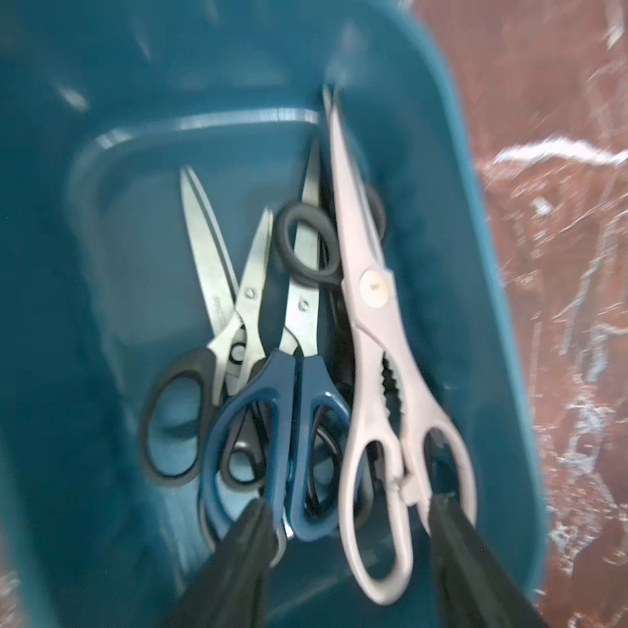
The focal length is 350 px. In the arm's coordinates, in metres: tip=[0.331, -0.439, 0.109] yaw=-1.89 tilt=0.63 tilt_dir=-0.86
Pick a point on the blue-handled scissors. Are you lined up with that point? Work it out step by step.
Blue-handled scissors: pixel (296, 391)
Spot straight below the gripper: (303, 449)
Error right in the picture ≈ -0.002 m
Error up in the picture ≈ 0.022 m
Picture right, in the arm's axes = (cos(yaw), sin(yaw)) = (cos(-1.89), sin(-1.89)) = (-0.314, -0.949)
Picture up, in the arm's axes = (-sin(yaw), cos(yaw)) = (0.949, -0.314)
Move = error right × picture right + error up × picture up = -0.002 × (-0.314, -0.949) + 0.022 × (0.949, -0.314) = (0.022, -0.005) m
Target = tip + move = (0.331, -0.439) + (0.022, -0.005) = (0.353, -0.444) m
Distance to move = √(0.022² + (-0.005)²) = 0.023 m
Lined up (within 0.02 m)? 0.023 ≥ 0.02, so no
